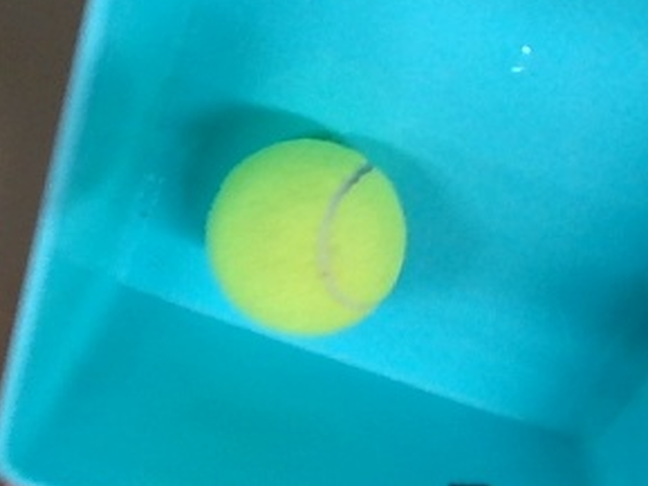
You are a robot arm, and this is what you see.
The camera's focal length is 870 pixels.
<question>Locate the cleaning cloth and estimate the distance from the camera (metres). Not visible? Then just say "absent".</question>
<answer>absent</answer>
